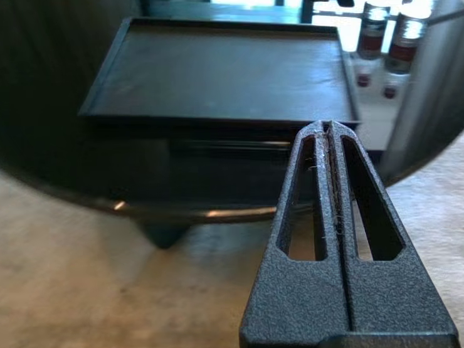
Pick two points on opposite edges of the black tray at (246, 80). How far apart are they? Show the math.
Physical span ≈ 36.7 cm
Endpoints: (96, 76), (351, 83)
Apparent span = √((351 - 96)² + (83 - 76)²) = 255 px
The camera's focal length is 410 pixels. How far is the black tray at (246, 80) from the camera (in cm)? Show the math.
Depth = focal length · physical span / apparent span = 410 · 36.7 / 255 = 59.0 cm
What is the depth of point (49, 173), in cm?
46.7
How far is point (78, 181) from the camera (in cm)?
46.3
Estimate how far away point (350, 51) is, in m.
0.68
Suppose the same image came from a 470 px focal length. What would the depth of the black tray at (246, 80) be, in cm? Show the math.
Depth = focal length · physical span / apparent span = 470 · 36.7 / 255 = 67.6 cm
